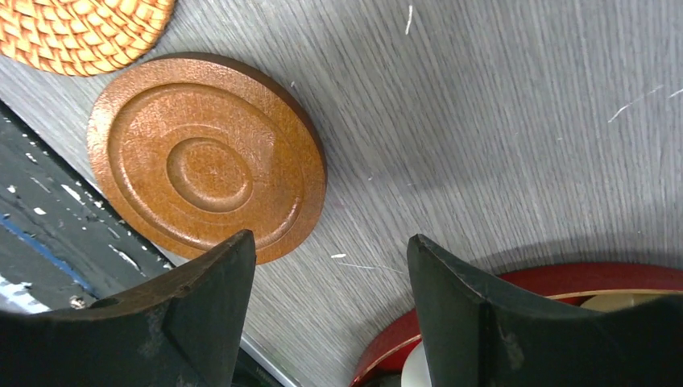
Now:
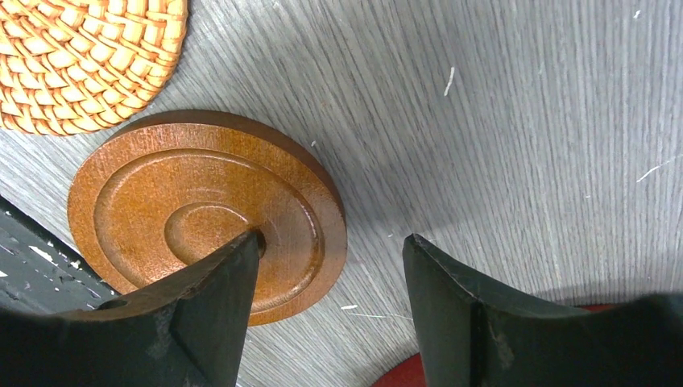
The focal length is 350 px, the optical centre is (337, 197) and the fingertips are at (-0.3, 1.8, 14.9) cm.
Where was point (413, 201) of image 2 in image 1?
[388, 142]
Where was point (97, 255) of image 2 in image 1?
[111, 187]
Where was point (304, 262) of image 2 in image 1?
[289, 200]
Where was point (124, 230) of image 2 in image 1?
[133, 164]
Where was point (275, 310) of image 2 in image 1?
[265, 249]
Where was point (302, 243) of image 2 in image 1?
[286, 181]
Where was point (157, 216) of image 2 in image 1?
[160, 151]
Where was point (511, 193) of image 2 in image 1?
[481, 135]
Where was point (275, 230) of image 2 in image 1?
[261, 168]
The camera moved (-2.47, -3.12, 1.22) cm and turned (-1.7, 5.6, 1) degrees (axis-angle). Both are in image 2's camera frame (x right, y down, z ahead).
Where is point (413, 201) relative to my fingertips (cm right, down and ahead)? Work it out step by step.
Match in image 1: (388, 142)
Lens distortion: small
Corrected for the turn = (388, 142) rotated by (1.7, -5.6, -1) degrees = (353, 131)
Shift in y = 131 − 201 = -70 px
Pixels from centre = 131 − 197 = -66 px
Depth = (focal length × move down − pixels from centre × move ahead) / shift = (350 × (-3.12) − (-66) × 1.22) / (-70) = (-1092 − (-80.52)) / (-70) = -1011.48 / (-70) = 14.4 cm
Right of the camera = (x − centre x) × depth / focal length = (413 − 337) × 14.4 / 350 = 3.1 cm
Down from the camera = (y − centre y) × depth / focal length = (201 − 197) × 14.4 / 350 = 0.2 cm
Offset = (right, down, depth) − fingertips = (3.1, 0.2, 14.4) − (-0.3, 1.8, 14.9) = (3.4, -1.6, -0.5) cm
Between the fingers? maybe
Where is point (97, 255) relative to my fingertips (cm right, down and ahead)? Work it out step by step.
Match in image 1: (111, 187)
Lens distortion: small
Corrected for the turn = (111, 187) rotated by (1.7, -5.6, -1) degrees = (59, 180)
Shift in y = 180 − 255 = -75 px
Pixels from centre = 180 − 197 = -17 px
Depth = (focal length × move down − pixels from centre × move ahead) / shift = (350 × (-3.12) − (-17) × 1.22) / (-75) = (-1092 − (-20.74)) / (-75) = -1071.26 / (-75) = 14.3 cm
Right of the camera ≈ -10.0 cm
Down from the camera ≈ 2.4 cm
Offset = (right, down, depth) − fingertips = (-10.0, 2.4, 14.3) − (-0.3, 1.8, 14.9) = (-9.7, 0.6, -0.6) cm
Between the fingers? no
